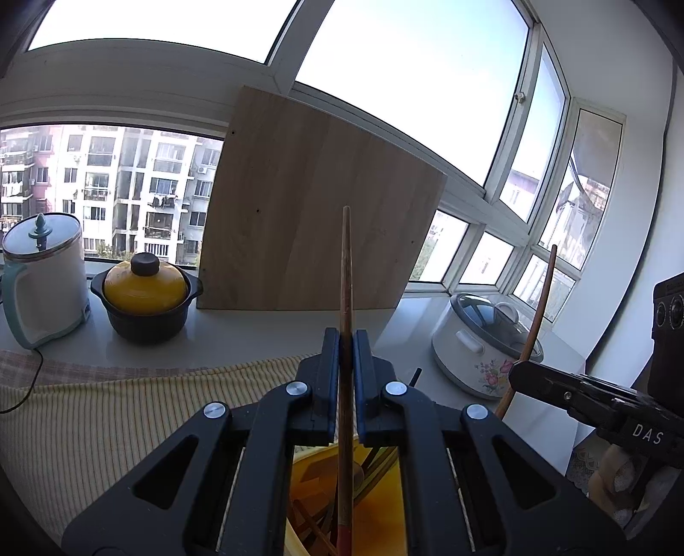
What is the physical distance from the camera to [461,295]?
0.59 meters

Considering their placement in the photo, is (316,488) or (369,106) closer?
(316,488)

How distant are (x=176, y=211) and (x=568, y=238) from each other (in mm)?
1895

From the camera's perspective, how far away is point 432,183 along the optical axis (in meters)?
0.62

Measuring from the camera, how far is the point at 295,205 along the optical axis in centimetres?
46.5

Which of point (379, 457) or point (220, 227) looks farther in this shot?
point (220, 227)

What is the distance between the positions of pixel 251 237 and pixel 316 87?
34.5cm

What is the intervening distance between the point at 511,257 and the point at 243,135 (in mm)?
1597

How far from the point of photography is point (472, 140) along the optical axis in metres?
0.77

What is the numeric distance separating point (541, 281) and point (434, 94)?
1.37 meters

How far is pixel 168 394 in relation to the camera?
0.26 m

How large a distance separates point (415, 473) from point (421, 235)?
0.68m

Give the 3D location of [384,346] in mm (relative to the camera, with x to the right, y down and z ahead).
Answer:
(91, 167, 569)

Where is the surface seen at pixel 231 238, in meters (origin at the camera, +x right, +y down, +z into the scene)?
(-0.196, -0.058, 0.429)

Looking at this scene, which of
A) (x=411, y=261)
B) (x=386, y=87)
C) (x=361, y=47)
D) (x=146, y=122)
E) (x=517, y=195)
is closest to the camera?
(x=146, y=122)

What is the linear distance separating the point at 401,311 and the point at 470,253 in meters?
0.46

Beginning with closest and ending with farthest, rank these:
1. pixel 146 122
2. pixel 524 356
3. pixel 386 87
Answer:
pixel 524 356 → pixel 146 122 → pixel 386 87

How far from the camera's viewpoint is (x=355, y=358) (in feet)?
0.32

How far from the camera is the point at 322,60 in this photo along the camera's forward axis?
1.393 ft

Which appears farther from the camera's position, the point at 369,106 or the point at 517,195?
the point at 517,195

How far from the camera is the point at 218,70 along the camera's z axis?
30.0cm

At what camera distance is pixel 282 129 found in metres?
0.39

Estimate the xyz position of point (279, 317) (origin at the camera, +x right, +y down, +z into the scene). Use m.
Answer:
(-0.131, 0.095, 0.528)
